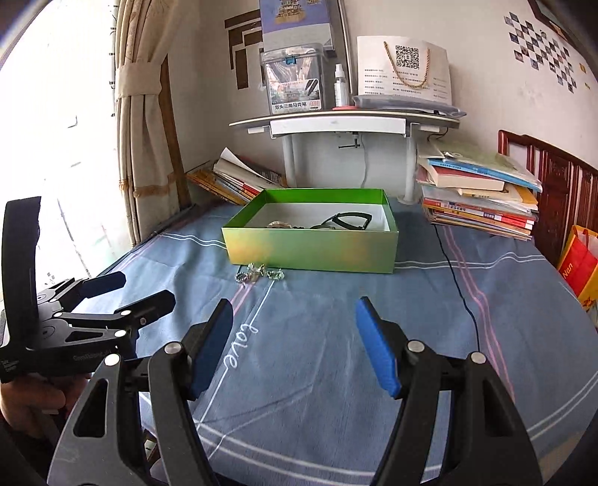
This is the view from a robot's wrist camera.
<question>Camera-to-black wristband near (348, 221) range?</question>
<answer>47.8 centimeters</answer>
<question>Camera-to-point at (441, 212) range?</question>
<answer>45.1 centimeters</answer>
<question>Camera-to-point at (460, 198) range?</question>
<answer>37.9 centimeters</answer>
<question>Camera-to-point at (221, 202) range?</question>
<answer>70.6 centimeters</answer>
